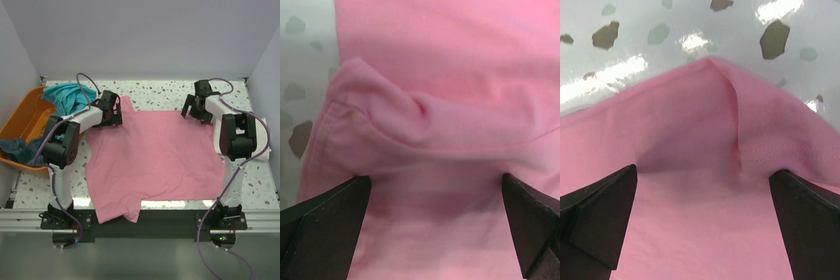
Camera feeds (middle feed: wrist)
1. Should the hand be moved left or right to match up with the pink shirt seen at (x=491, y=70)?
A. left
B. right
B
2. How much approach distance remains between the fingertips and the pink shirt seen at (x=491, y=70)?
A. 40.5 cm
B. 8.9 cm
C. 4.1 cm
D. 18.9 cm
C
